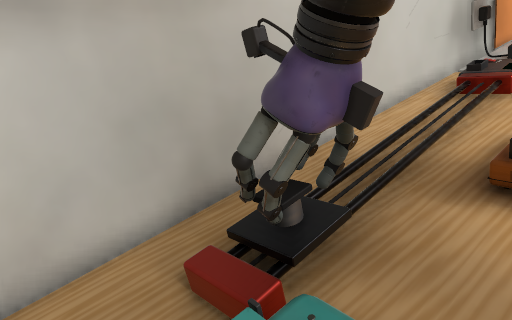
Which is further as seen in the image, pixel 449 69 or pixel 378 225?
pixel 449 69

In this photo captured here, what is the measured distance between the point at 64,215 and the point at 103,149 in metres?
0.095

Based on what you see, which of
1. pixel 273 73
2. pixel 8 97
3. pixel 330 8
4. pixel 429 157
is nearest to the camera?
pixel 330 8

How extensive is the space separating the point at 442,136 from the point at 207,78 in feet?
1.373

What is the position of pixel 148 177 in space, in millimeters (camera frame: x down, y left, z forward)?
(25, 154, 521)

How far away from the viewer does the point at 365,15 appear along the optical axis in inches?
9.34

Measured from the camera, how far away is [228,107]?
23.17 inches

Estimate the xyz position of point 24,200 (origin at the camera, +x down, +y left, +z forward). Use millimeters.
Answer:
(48, 272, 427)

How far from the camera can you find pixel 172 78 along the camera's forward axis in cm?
52.0

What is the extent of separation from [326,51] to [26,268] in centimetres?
42.9

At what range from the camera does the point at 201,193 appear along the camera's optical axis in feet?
1.908

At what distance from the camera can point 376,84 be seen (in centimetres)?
83.7

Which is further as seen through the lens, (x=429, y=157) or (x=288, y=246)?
(x=429, y=157)

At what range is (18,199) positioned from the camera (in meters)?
0.423

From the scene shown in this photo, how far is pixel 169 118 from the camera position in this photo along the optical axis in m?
0.527

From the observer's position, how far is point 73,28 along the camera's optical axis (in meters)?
0.431

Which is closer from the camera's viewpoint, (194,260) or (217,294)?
(217,294)

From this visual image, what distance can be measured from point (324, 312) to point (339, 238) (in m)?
0.182

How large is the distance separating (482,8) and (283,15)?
31.19 inches

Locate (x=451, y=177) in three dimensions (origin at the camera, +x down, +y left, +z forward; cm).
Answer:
(2.4, -27.0, 50.3)

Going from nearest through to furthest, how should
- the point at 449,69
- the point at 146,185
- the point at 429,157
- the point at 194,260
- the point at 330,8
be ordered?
the point at 330,8 → the point at 194,260 → the point at 146,185 → the point at 429,157 → the point at 449,69

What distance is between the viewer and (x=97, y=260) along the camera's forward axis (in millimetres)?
493

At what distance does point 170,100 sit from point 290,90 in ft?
0.968
